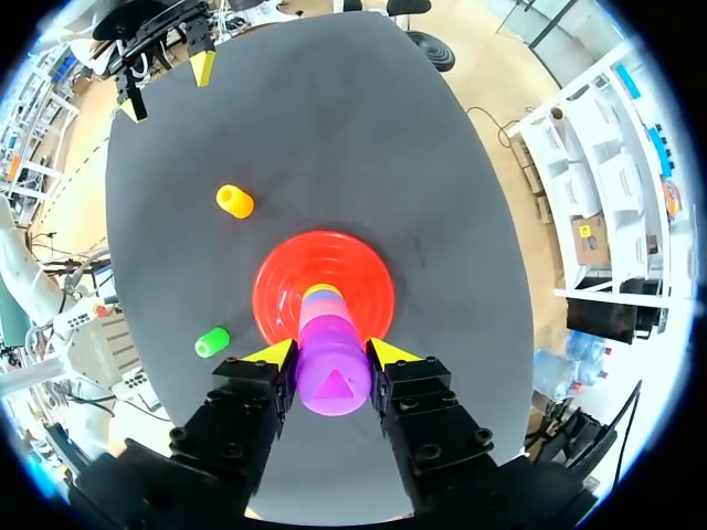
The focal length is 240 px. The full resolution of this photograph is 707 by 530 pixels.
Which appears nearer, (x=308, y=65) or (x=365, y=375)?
(x=365, y=375)

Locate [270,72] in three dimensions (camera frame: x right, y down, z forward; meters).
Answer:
(-0.118, -0.311, 0.286)

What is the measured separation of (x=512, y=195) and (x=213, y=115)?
1.451m

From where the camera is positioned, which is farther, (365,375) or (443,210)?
(443,210)

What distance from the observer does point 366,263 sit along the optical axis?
10.42 inches

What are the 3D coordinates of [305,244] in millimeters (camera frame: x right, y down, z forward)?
(-40, -15, 263)

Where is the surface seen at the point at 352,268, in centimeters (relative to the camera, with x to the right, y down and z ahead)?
(1.4, 1.2, 26.3)

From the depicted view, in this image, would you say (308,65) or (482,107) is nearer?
(308,65)

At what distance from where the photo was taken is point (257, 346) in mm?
277

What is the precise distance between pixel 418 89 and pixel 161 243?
0.466 meters

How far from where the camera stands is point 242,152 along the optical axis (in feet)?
0.930

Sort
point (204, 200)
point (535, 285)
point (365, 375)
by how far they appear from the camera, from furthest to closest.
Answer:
1. point (535, 285)
2. point (204, 200)
3. point (365, 375)

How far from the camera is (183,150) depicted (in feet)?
0.923

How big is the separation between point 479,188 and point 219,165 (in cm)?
37.8

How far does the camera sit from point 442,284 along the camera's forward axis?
285 mm

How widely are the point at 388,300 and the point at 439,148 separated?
0.225m

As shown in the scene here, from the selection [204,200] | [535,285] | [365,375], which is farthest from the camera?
[535,285]

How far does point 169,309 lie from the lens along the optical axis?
27.5cm

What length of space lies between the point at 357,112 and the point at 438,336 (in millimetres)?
332

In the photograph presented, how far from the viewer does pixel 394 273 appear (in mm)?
283

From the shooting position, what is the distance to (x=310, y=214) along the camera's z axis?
283mm

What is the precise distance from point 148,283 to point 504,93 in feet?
6.919

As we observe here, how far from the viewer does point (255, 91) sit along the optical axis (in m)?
0.285
